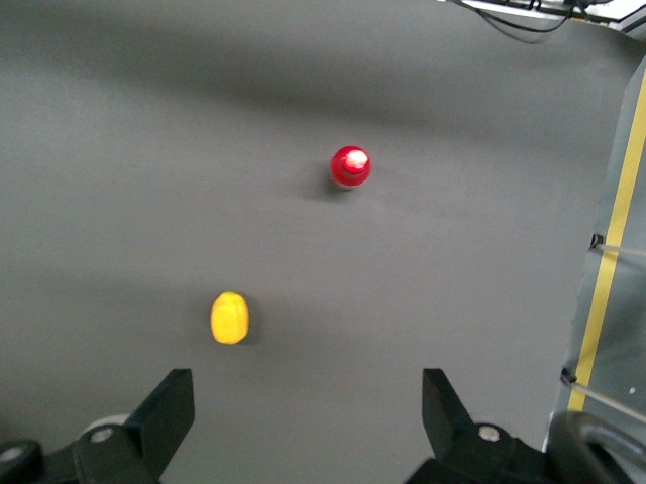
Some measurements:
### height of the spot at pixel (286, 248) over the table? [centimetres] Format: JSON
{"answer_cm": 0.0}

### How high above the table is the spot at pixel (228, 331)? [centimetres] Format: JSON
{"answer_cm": 4.0}

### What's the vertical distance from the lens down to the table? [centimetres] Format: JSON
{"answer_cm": 60.2}

